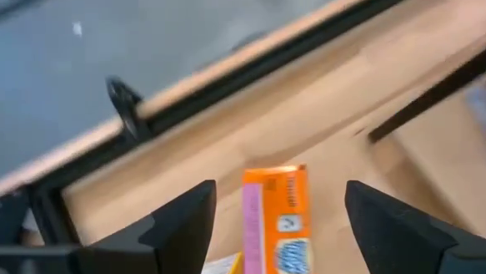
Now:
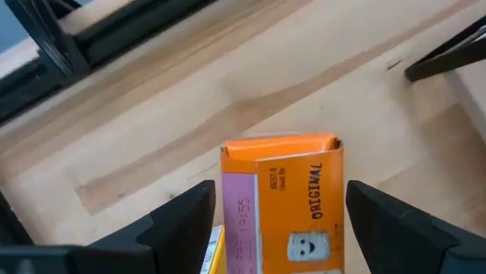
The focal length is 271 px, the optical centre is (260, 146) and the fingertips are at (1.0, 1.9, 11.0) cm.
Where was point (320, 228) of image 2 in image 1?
[297, 212]
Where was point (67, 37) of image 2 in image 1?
[141, 118]
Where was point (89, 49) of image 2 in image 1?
[152, 124]
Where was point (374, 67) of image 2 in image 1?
[345, 133]
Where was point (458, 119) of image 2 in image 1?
[407, 170]
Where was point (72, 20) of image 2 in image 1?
[142, 108]
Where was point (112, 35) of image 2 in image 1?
[167, 117]
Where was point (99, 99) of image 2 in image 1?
[155, 158]
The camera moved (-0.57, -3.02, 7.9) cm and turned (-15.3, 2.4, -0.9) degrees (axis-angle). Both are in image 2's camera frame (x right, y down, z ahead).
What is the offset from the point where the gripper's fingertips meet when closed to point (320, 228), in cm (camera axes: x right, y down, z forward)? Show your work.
Match in image 1: (297, 212)
Lens distortion: small
Without the rotation = (297, 212) rotated by (15.3, -2.4, 0.9) degrees = (284, 139)
Shift in y = 139 − 228 = -89 px
Pixels from centre = 139 − 146 = -7 px
Depth = (focal length × move down − pixels from centre × move ahead) / shift = (271 × (-3.02) − (-7) × 7.9) / (-89) = (-818.42 − (-55.3)) / (-89) = -763.12 / (-89) = 8.6 cm
Right of the camera = (x − centre x) × depth / focal length = (320 − 260) × 8.6 / 271 = 1.9 cm
Down from the camera = (y − centre y) × depth / focal length = (228 − 146) × 8.6 / 271 = 2.6 cm
From the fingertips = (right, down, depth) − fingertips = (1.9, 2.6, 8.6) − (1.0, 1.9, 11.0) = (0.9, 0.7, -2.4) cm
Between the fingers? yes
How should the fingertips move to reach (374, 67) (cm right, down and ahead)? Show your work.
Match in image 1: (345, 133)
Lens distortion: small
Without the rotation = (345, 133) rotated by (15.3, -2.4, 0.9) degrees = (337, 60)
Shift in x = 337 − 374 = -37 px
Pixels from centre = 337 − 260 = 77 px
Depth = (focal length × move right − pixels from centre × move ahead) / shift = (271 × (-0.57) − 77 × 7.9) / (-37) = (-154.47 − 608.3) / (-37) = -762.77 / (-37) = 20.6 cm
Right of the camera ≈ 8.8 cm
Down from the camera ≈ -6.1 cm
From the fingertips = (right, down, depth) − fingertips = (8.8, -6.1, 20.6) − (1.0, 1.9, 11.0) = (7.8, -8.0, 9.6) cm
Between the fingers? no
